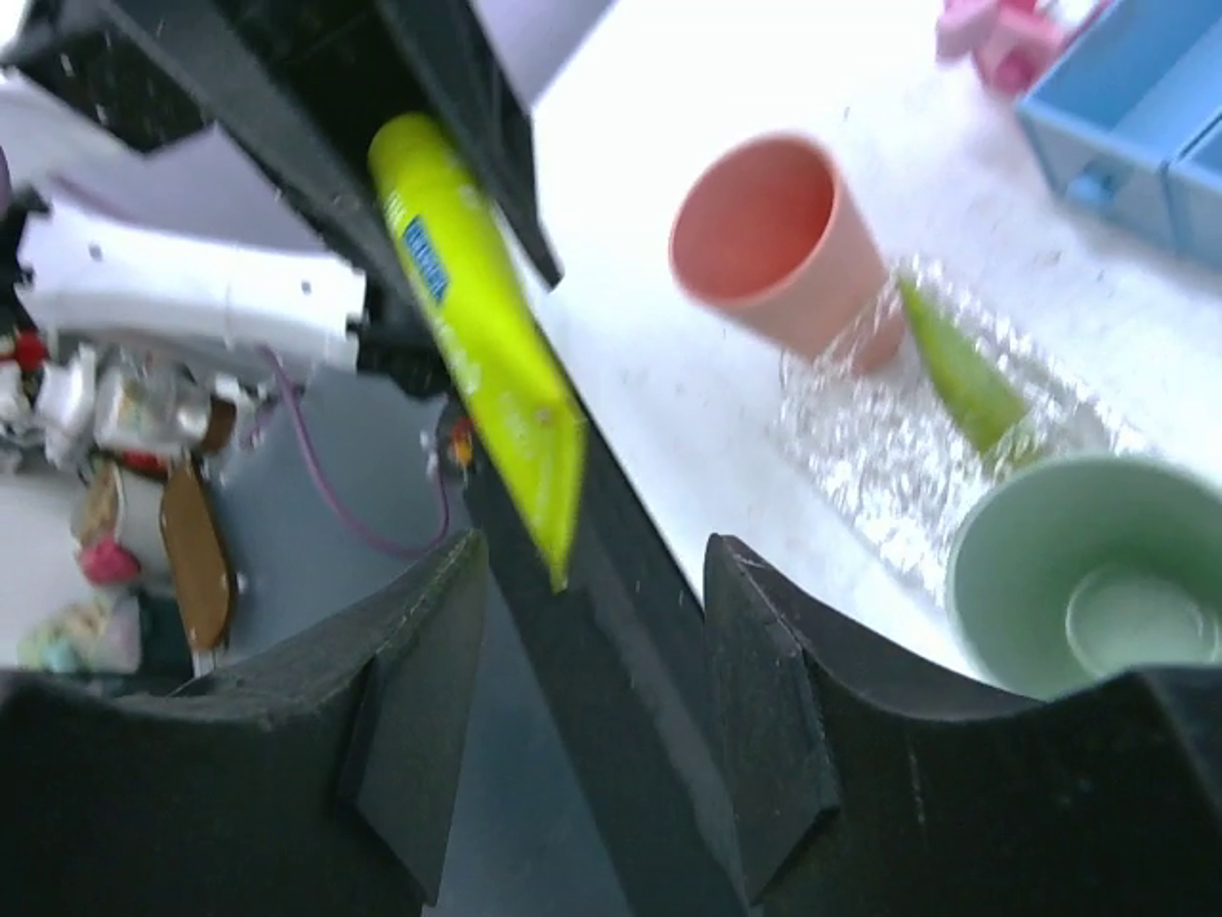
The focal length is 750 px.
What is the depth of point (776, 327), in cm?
35.5
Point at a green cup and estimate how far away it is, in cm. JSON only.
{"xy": [1083, 574], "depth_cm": 31.9}
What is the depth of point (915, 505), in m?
0.392
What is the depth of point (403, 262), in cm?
18.7
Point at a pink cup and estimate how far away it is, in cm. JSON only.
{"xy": [774, 249], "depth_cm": 40.9}
